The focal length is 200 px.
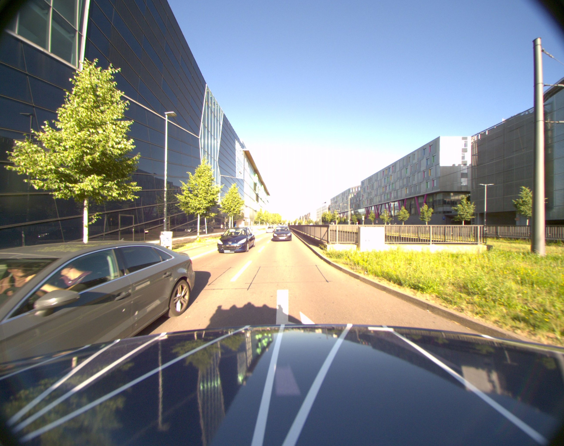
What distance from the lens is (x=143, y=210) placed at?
16451 millimetres

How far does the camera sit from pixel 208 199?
55.3ft

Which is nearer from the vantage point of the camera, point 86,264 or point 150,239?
point 86,264

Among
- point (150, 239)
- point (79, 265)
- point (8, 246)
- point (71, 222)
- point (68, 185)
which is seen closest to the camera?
point (79, 265)

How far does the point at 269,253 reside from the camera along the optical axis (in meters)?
11.4

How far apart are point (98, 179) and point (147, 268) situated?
23.8 ft

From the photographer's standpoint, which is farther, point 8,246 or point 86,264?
point 8,246

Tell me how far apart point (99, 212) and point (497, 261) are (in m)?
20.8

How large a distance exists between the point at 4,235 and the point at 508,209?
65952mm

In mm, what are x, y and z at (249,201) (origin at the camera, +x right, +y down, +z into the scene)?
(-10963, -7621, 65173)

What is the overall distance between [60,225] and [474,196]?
228ft

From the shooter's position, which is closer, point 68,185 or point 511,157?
point 68,185

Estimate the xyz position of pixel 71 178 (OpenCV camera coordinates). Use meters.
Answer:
(-7.26, -1.60, 6.80)

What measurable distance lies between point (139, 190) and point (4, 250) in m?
6.06

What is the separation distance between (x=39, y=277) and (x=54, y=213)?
12.6m

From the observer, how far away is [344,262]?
753 centimetres

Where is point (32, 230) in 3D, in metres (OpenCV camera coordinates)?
(-11.73, 0.24, 9.27)

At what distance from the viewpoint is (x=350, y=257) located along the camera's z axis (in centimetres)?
835

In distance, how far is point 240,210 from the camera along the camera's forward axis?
27626 mm

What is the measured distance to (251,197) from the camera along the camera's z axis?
68.3m

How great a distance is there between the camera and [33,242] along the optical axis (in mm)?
9312

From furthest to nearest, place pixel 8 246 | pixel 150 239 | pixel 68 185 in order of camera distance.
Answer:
pixel 150 239
pixel 8 246
pixel 68 185

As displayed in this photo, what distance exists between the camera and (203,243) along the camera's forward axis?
683 inches
